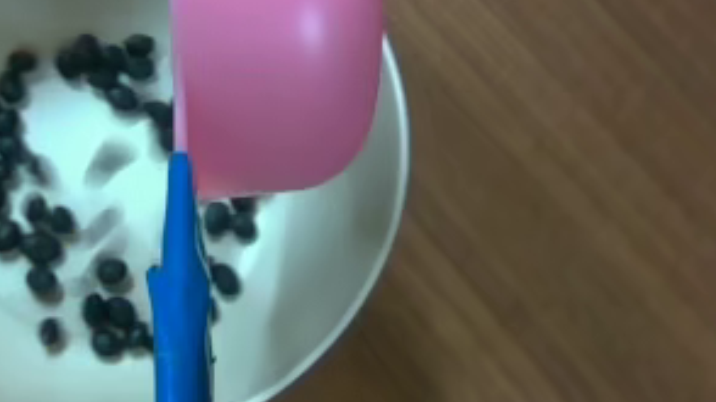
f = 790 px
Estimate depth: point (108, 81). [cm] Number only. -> 26.0
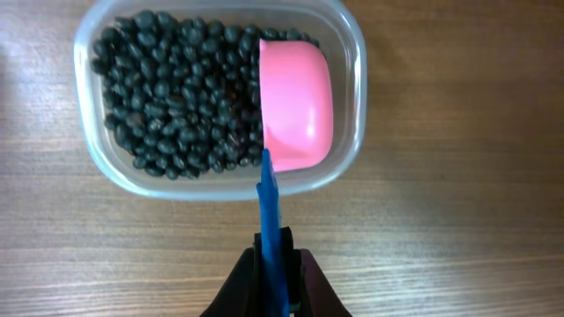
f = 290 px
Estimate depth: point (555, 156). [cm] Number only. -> 26.8
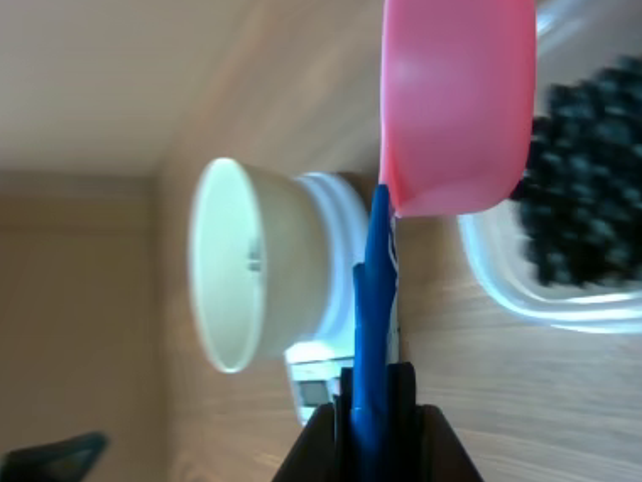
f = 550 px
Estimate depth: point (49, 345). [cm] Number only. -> 108.4
